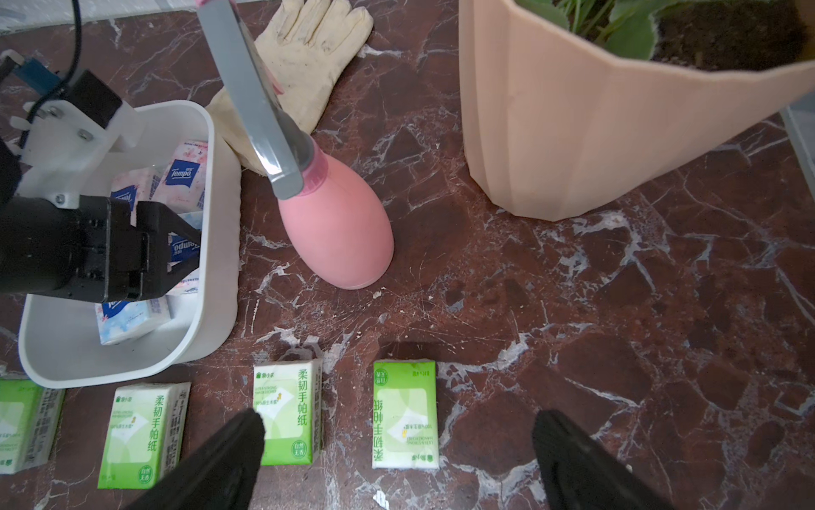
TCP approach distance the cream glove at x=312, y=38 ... 38.6cm.
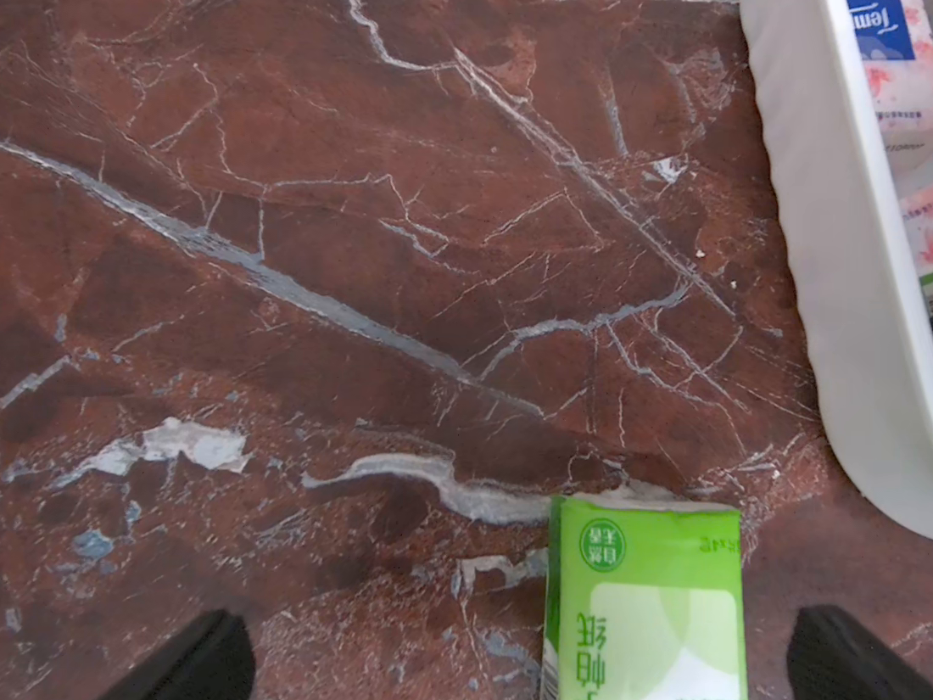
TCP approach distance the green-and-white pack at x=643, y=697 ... 2.4cm.
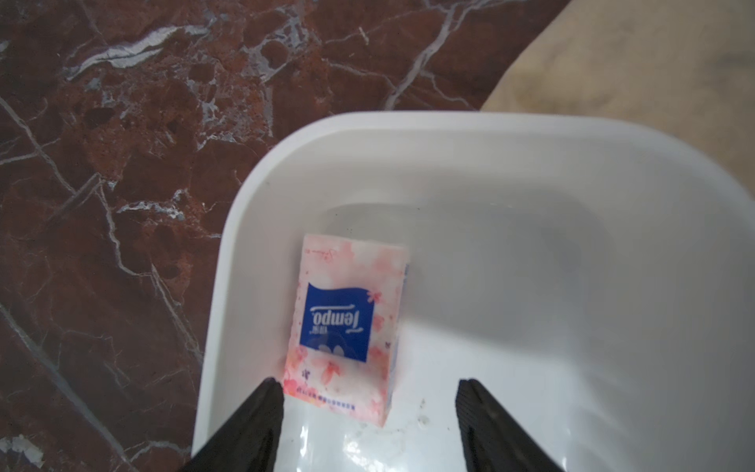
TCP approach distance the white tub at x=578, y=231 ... 5.2cm.
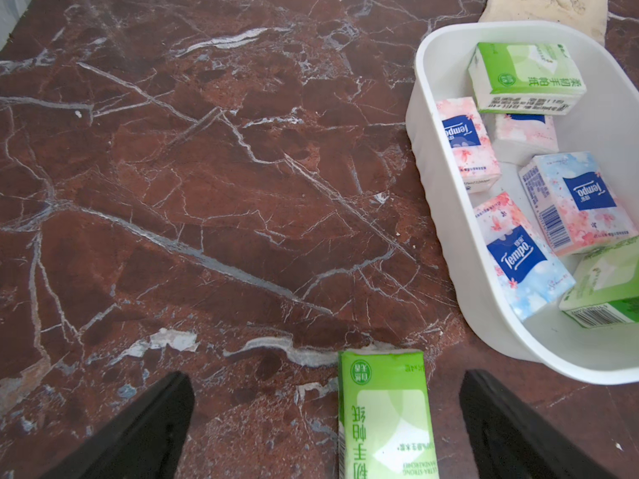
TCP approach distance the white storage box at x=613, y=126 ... 17.0cm.
